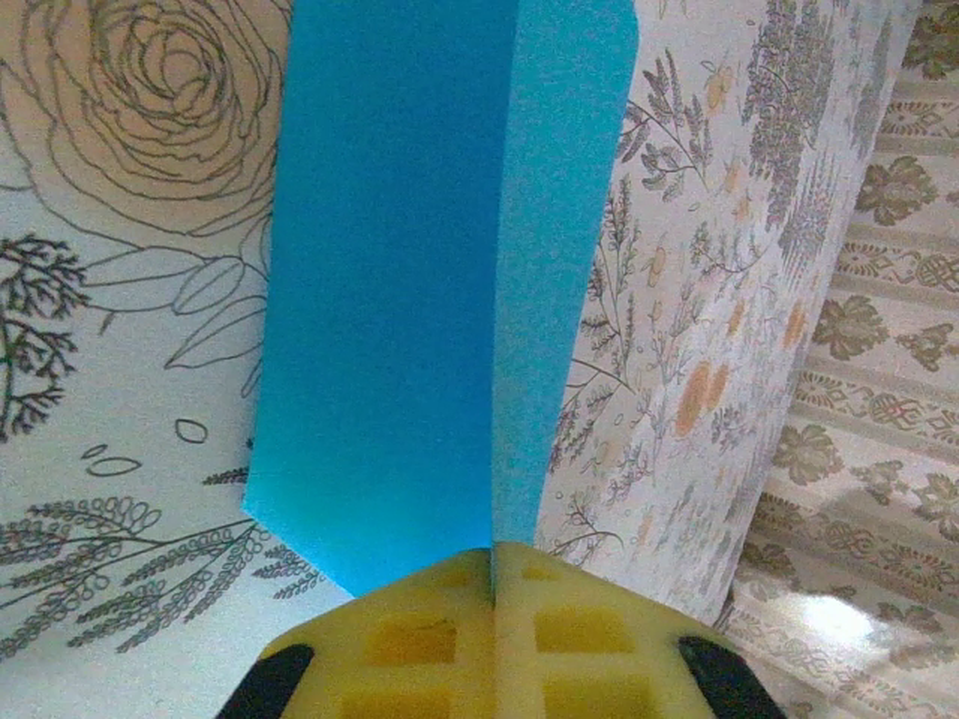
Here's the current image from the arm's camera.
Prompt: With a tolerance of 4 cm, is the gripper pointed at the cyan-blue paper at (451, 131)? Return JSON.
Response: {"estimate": false}

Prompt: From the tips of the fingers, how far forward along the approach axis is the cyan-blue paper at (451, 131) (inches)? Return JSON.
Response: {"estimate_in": 0.6}

